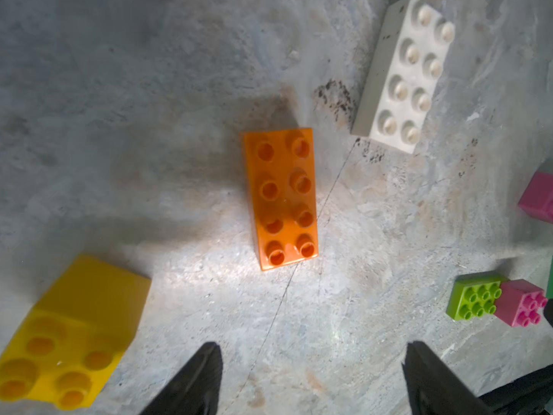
Suppose one were moved onto the camera's line of sight to the other, both keeping their distances. Which of the oblong orange studded plastic brick at 278,153 or the pink square lego brick at 548,194 would be blocked? the pink square lego brick
If a cover slid in from the right edge of the image, would the oblong orange studded plastic brick at 278,153 be hidden after or before the pink square lego brick at 548,194? after
Which one, the oblong orange studded plastic brick at 278,153 or the pink square lego brick at 548,194, is not the rightmost of the two? the oblong orange studded plastic brick
A time-of-flight sensor at the camera times light round trips. Which gives the shorter round trip: the oblong orange studded plastic brick at 278,153 or the pink square lego brick at 548,194? the oblong orange studded plastic brick
